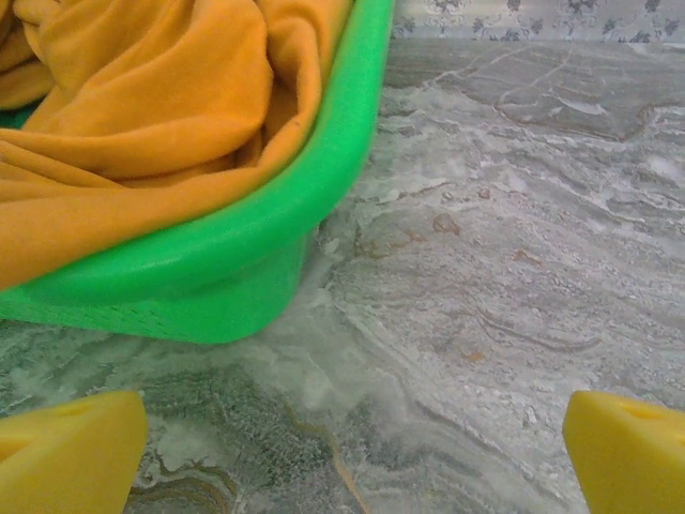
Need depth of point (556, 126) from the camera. about 273 millimeters
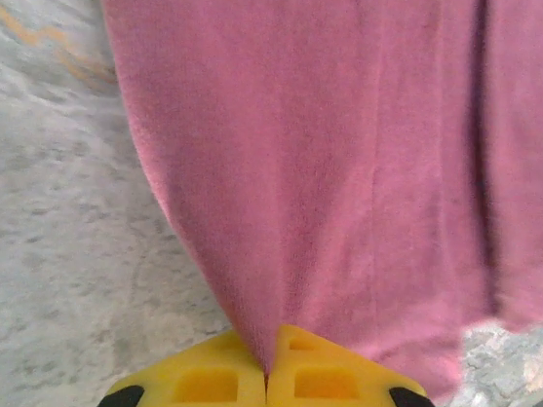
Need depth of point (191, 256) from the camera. about 89 millimeters
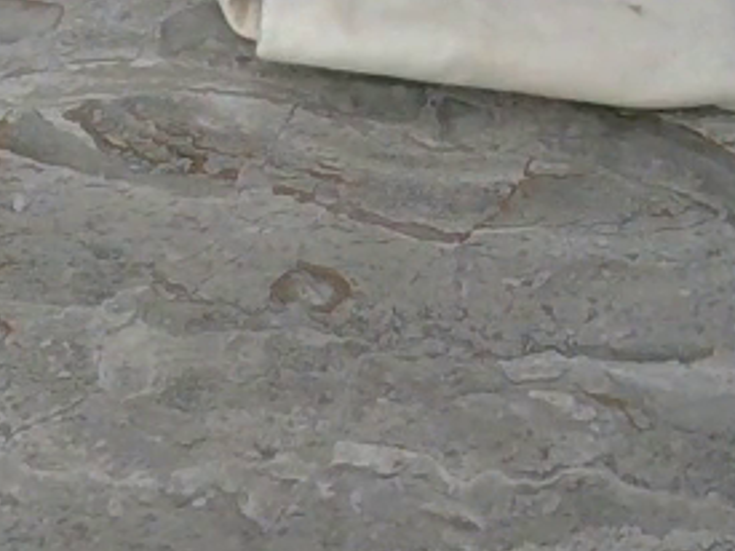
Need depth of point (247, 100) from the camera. about 226 millimeters
